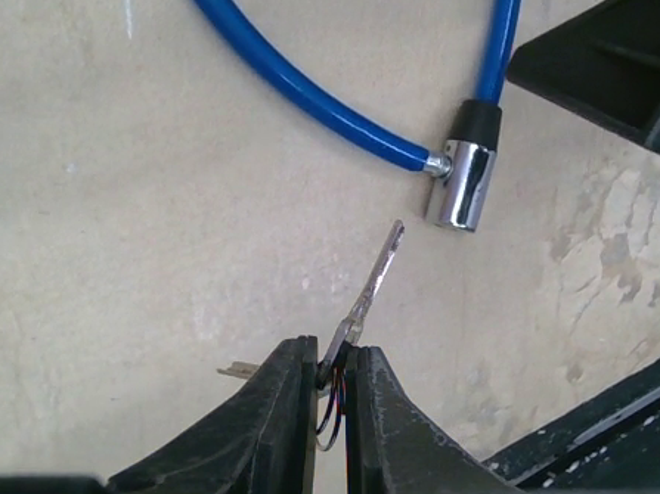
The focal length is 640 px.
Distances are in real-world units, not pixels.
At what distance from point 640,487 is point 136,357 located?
34.6 cm

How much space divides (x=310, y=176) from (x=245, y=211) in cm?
3.3

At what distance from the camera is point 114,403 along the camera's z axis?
264 mm

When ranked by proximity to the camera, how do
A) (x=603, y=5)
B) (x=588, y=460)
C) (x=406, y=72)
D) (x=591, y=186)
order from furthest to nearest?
(x=588, y=460) → (x=591, y=186) → (x=406, y=72) → (x=603, y=5)

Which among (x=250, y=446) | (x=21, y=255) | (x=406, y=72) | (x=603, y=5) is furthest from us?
(x=406, y=72)

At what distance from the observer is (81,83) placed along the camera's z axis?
237 millimetres

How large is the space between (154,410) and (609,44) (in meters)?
0.226

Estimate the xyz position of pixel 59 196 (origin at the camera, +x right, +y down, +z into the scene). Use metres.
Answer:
(-0.100, -0.019, 0.241)

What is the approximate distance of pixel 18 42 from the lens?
0.227 meters

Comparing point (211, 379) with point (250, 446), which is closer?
point (250, 446)

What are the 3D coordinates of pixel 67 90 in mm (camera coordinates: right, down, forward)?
(-95, -57, 236)

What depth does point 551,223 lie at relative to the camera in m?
0.346

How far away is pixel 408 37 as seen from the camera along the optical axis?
0.289 metres

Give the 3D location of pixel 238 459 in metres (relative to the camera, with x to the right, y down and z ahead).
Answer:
(-0.011, 0.026, 0.079)

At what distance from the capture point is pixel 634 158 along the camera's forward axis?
36.5 centimetres

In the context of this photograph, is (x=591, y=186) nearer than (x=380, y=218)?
No

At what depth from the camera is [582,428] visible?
15.24 inches

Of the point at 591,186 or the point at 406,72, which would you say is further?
the point at 591,186

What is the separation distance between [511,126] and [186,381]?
201mm

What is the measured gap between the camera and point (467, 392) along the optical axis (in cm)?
34.3

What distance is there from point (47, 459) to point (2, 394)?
0.033m

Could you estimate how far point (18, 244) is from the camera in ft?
0.783

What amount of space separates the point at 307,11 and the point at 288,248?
101mm
